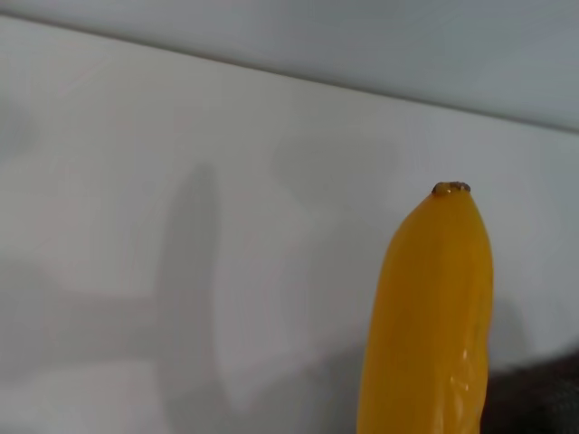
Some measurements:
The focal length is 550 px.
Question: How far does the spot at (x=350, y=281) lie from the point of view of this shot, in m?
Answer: 0.410 meters or so.

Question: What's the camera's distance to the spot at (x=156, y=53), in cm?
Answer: The camera is 38.7 centimeters from the spot at (x=156, y=53).

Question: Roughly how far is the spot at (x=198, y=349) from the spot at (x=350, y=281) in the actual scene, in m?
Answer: Looks like 0.129 meters.

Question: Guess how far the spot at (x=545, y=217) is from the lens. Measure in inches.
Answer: Roughly 22.3 inches from the viewpoint.

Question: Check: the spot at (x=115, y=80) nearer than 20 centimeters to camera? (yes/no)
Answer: no

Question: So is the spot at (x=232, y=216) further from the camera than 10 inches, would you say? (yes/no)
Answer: yes

